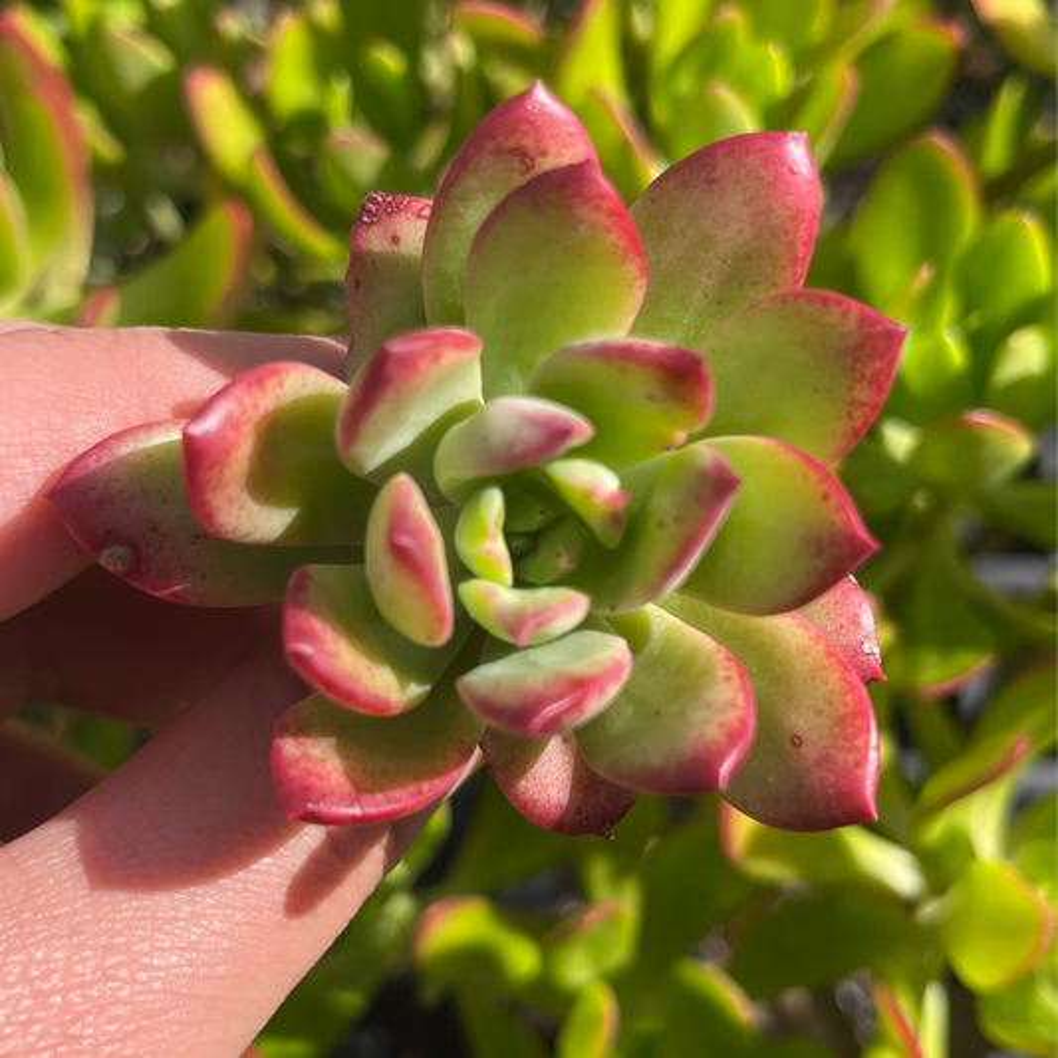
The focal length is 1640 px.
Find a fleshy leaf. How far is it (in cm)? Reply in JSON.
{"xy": [165, 525], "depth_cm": 12.5}
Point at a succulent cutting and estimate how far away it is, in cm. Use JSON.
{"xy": [546, 495], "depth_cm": 13.0}
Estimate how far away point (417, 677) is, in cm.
12.4
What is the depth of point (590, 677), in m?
0.114
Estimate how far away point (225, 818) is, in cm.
13.4
